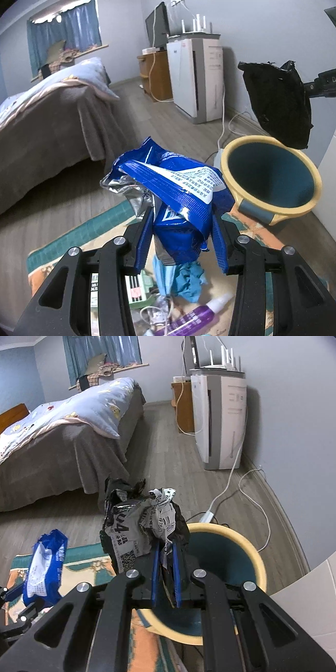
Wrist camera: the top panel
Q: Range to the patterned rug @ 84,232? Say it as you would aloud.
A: twenty-eight centimetres
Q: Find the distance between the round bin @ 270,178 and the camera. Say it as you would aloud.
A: forty-four centimetres
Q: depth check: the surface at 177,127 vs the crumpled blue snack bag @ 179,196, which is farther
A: the surface at 177,127
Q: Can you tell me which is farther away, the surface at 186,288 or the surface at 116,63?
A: the surface at 116,63
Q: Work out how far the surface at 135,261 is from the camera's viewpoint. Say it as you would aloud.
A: six centimetres
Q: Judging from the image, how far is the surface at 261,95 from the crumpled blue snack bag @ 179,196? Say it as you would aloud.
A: eighteen centimetres
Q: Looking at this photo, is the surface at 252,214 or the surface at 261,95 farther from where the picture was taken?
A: the surface at 252,214
